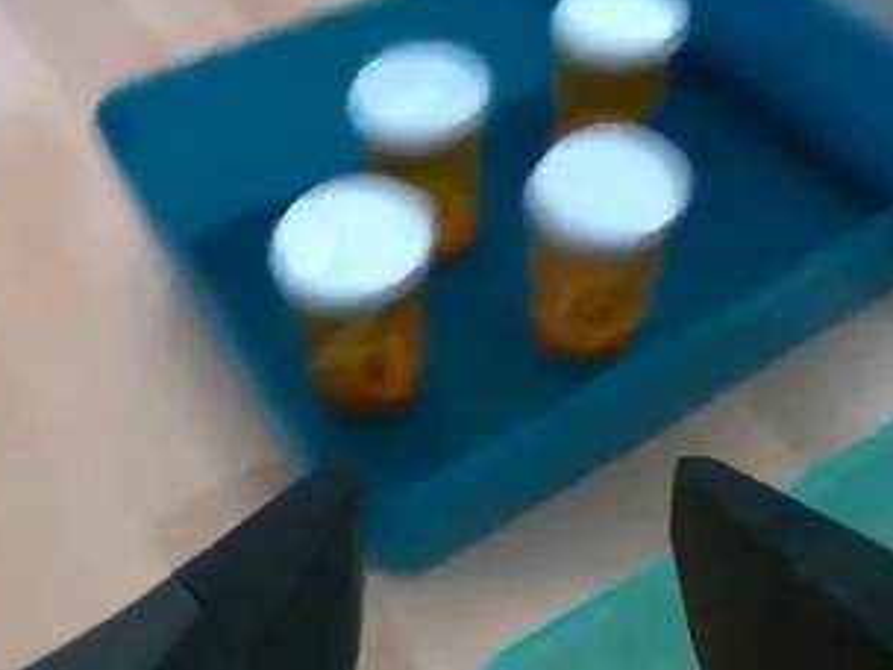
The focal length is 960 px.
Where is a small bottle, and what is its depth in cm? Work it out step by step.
Location: (609, 186)
Opposite edges: (533, 243), (665, 243)
Apparent size = 665 - 533 = 132 px
Real size ~ 4.0 cm
Distance = focal length * real size / apparent size = 960 * 4.0 / 132 = 29.1 cm
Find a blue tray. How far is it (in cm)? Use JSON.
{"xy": [844, 148], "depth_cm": 36.6}
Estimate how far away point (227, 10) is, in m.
0.471
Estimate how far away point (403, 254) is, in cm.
26.9
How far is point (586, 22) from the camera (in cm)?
34.0
